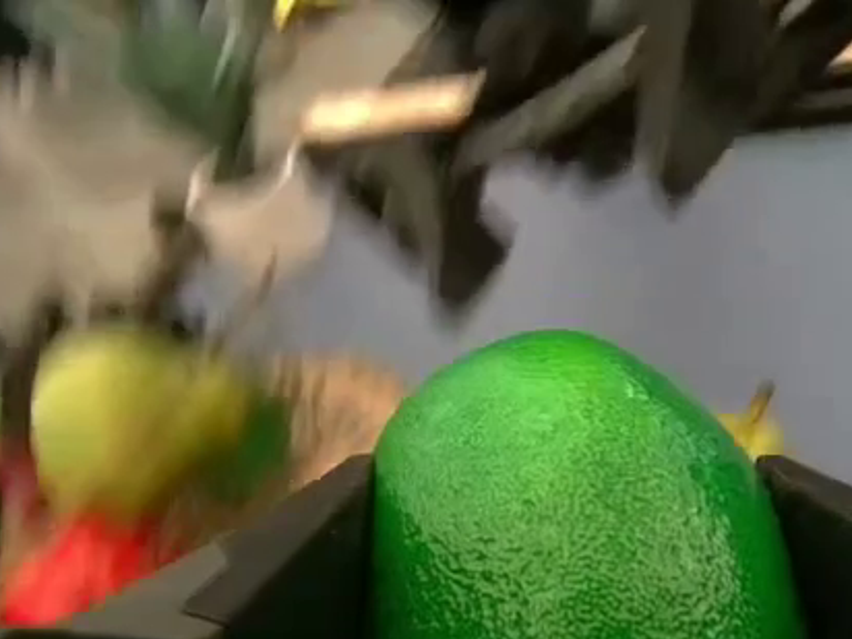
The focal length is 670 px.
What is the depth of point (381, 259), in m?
0.53
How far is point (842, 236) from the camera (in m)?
0.42
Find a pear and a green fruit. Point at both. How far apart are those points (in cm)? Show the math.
Pear: pixel (141, 404), depth: about 28.5 cm
Green fruit: pixel (582, 621), depth: about 7.5 cm
Difference in the image plane: about 16.6 cm
Depth difference = 28.5 - 7.5 = 21.0 cm
Straight-line distance = sqrt(difference in the image plane^2 + depth difference^2) = sqrt(16.6^2 + 21.0^2) = 26.8 cm
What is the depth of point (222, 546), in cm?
7.5
